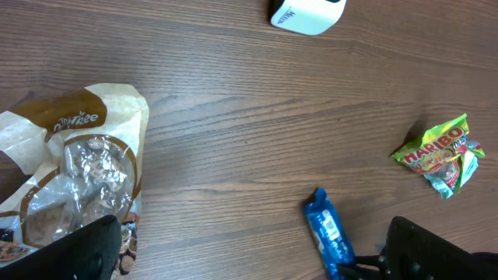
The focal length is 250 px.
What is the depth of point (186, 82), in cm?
32.5
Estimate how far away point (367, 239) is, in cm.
46.8
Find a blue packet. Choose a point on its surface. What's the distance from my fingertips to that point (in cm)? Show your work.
Where the fingertips would meet: at (247, 230), depth ≈ 9.5 cm
Blue packet: at (322, 217), depth ≈ 38.4 cm
Ahead = object depth − fingertip depth = 38.4 − 9.5 = 28.9 cm
Right of the fingertips ≈ 11.2 cm
Down from the fingertips ≈ 8.3 cm
Distance = √(ahead² + right² + down²) = √(28.9² + 11.2² + 8.3²) = 32.1 cm
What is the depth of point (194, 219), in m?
0.34
